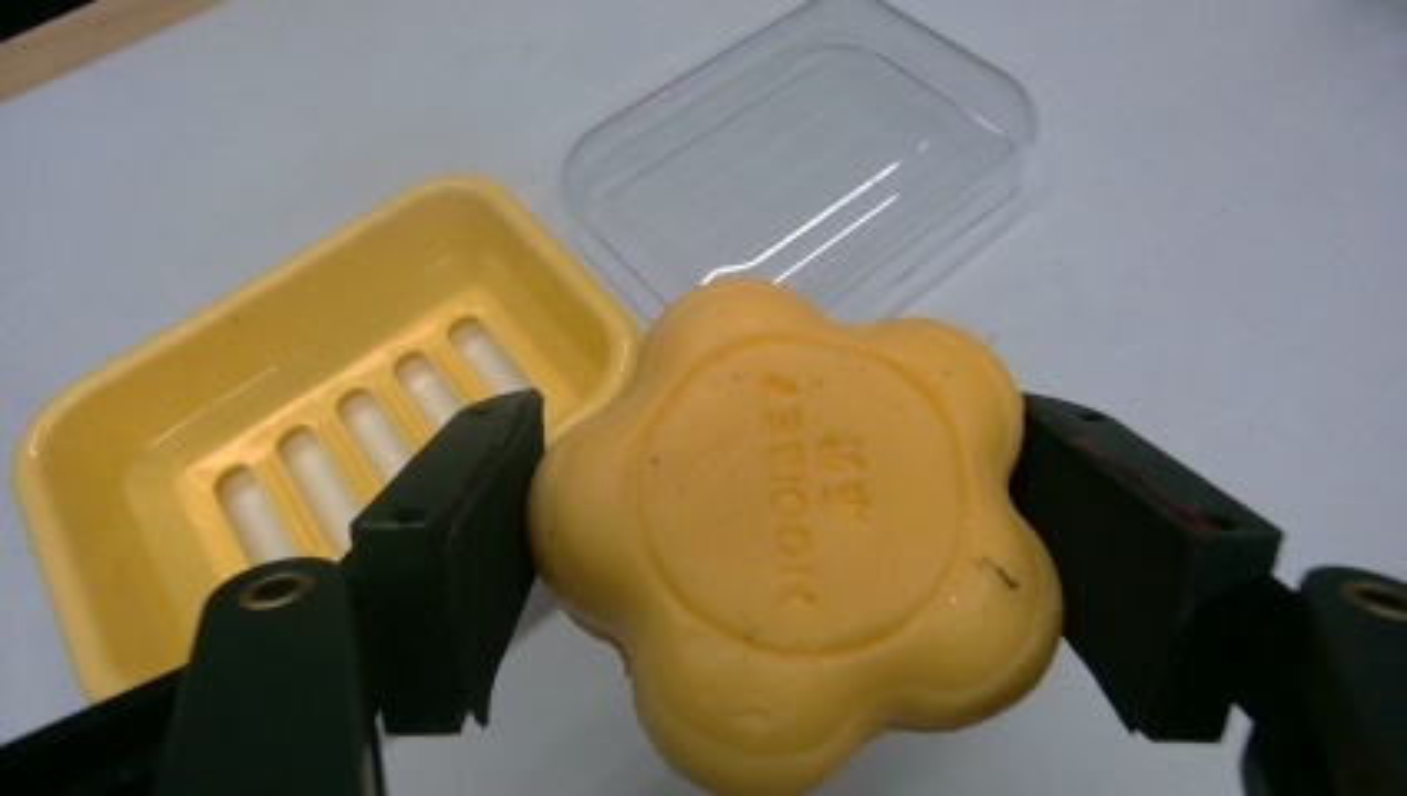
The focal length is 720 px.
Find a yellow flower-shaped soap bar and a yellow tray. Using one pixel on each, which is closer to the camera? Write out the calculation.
Yellow flower-shaped soap bar: at (784, 538), depth: about 7.2 cm
Yellow tray: at (204, 462), depth: about 18.6 cm
Compare the depths: 7.2 < 18.6
Answer: yellow flower-shaped soap bar
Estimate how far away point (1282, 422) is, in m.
0.180
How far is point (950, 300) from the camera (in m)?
0.205
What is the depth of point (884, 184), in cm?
22.8
